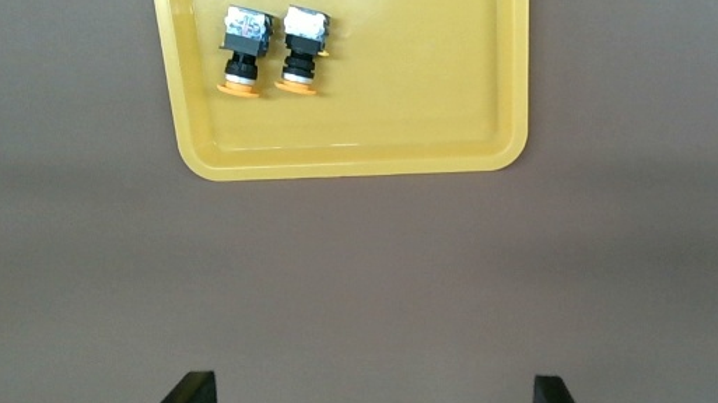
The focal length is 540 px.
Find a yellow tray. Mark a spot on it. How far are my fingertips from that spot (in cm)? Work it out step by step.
Where the fingertips would meet: at (380, 386), depth: about 16.4 cm
Yellow tray: at (413, 35), depth: about 51.1 cm
Ahead = object depth - fingertip depth = 51.1 - 16.4 = 34.7 cm
Right of the fingertips: about 0.8 cm
Down from the fingertips: about -20.5 cm
Distance = sqrt(ahead^2 + right^2 + down^2) = sqrt(34.7^2 + 0.8^2 + (-20.5)^2) = 40.3 cm
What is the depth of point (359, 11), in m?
0.507
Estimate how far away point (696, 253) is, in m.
0.558
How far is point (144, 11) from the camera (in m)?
0.513
